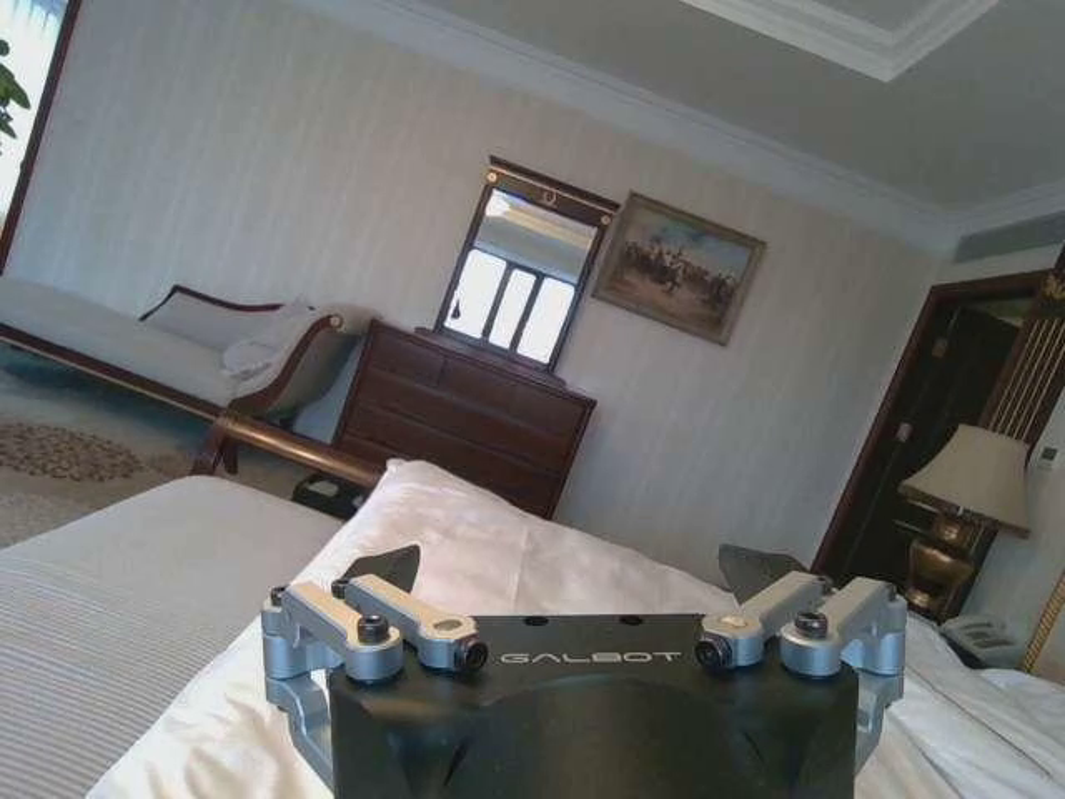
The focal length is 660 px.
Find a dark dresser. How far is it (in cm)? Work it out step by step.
Location: (465, 416)
Edge pixels: (353, 381), (575, 457)
Apparent size = sqrt((575 - 353)^2 + (457 - 381)^2) = 235 px
True size ≈ 114.7 cm
Distance = focal length * true size / apparent size = 660 * 114.7 / 235 = 322.1 cm
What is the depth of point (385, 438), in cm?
323.3
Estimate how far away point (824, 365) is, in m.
3.676
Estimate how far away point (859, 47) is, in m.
2.557
